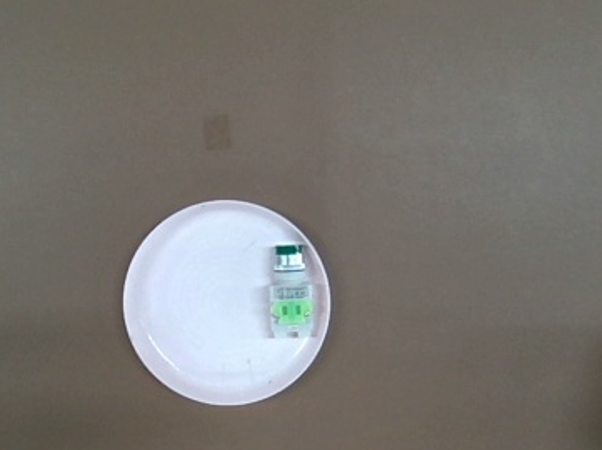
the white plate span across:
186 millimetres.
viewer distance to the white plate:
587 millimetres.
